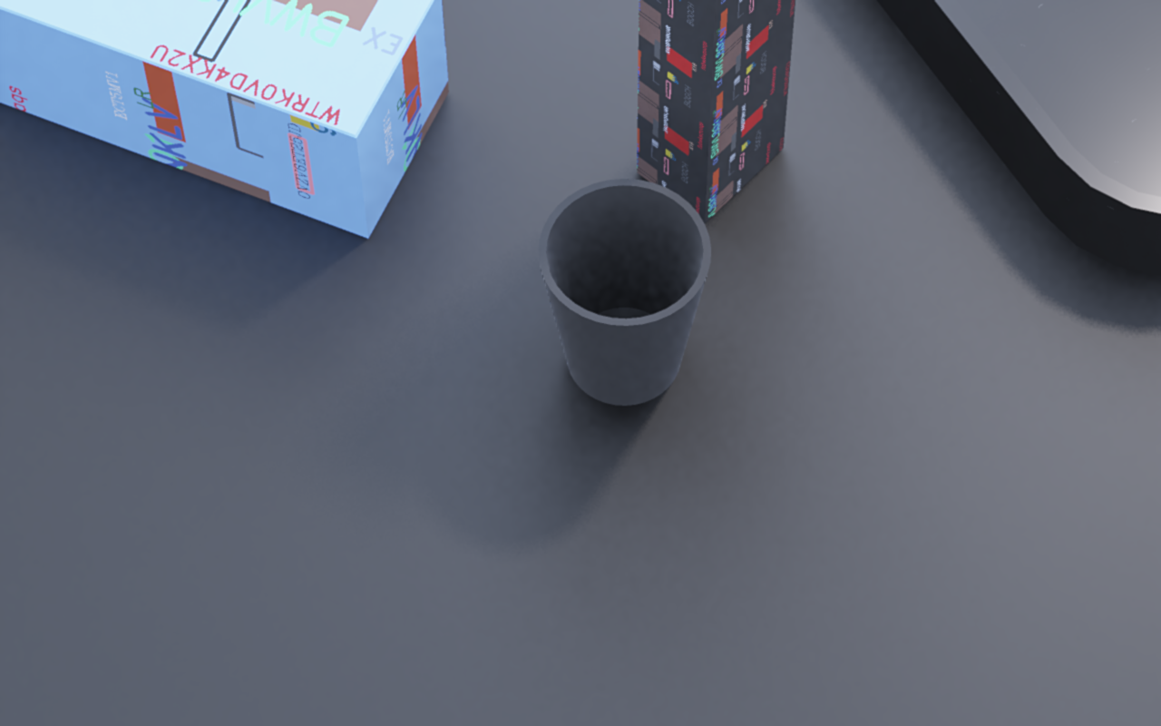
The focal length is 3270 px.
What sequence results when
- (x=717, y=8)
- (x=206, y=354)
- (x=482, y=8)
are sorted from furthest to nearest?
(x=482, y=8) > (x=206, y=354) > (x=717, y=8)

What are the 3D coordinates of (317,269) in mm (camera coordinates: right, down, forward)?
(-106, -38, 1316)

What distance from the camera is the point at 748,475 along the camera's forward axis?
126.7cm

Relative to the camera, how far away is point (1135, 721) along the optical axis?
1214mm

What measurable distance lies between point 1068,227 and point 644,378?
190 mm

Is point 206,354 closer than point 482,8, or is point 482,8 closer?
point 206,354

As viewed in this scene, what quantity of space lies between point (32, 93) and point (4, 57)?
0.02m

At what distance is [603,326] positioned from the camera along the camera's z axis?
121.4cm

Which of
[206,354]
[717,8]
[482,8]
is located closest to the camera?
[717,8]

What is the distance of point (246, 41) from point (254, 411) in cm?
14.5

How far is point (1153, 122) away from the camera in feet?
4.41

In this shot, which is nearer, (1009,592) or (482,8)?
(1009,592)

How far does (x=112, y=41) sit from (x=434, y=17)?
0.13m

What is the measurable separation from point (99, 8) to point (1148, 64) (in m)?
0.43

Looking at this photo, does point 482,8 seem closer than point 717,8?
No

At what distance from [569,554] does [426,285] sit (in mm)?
134

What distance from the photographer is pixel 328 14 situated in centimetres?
128.8

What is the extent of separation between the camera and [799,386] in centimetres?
128.7

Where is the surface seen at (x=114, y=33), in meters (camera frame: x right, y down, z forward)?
(-0.183, -0.130, 1.284)

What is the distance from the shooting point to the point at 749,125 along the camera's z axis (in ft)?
4.26

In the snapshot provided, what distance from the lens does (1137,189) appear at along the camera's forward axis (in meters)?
1.33

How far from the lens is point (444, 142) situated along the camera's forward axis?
1.35 metres

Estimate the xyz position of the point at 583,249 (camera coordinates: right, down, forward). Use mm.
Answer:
(1, -44, 1264)
